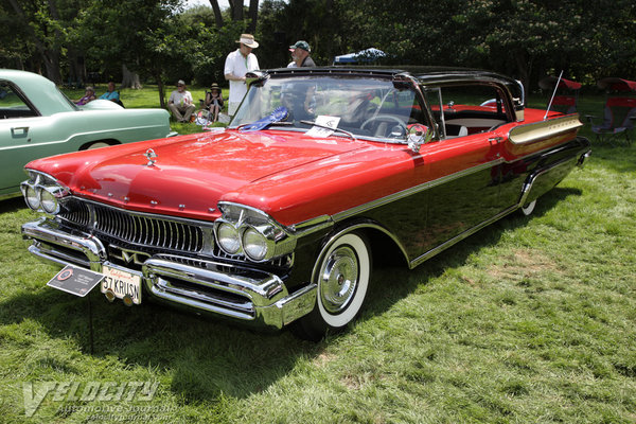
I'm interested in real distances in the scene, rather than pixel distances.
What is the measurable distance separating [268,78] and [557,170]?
327 cm

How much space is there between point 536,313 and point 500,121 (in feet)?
7.12

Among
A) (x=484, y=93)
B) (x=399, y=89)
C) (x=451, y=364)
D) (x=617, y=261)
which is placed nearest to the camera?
(x=451, y=364)

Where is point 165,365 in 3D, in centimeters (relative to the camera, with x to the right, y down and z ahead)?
(-82, 83, 269)

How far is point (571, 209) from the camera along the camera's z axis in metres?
5.61

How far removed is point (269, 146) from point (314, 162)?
52 cm

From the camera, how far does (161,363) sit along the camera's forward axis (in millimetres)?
2705

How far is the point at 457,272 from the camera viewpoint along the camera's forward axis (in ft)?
12.8

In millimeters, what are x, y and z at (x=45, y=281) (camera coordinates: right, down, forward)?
(-2027, 516, 3693)

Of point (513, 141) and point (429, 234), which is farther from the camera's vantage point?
point (513, 141)

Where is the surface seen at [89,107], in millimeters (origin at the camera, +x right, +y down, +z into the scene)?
(-3002, -1372, 6535)

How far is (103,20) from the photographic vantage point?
1416cm

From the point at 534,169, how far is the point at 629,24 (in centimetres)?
1234

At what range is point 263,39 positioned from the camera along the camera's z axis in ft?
124

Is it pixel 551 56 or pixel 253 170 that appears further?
pixel 551 56

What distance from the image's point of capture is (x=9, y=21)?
2788 centimetres

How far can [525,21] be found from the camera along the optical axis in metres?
11.8

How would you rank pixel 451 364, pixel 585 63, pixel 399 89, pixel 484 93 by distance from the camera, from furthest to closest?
pixel 585 63, pixel 484 93, pixel 399 89, pixel 451 364

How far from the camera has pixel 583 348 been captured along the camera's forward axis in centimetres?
289

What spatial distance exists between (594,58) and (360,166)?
36.7ft

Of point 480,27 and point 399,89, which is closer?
point 399,89

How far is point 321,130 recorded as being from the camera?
3.53 meters

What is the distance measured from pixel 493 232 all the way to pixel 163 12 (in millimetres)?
12184
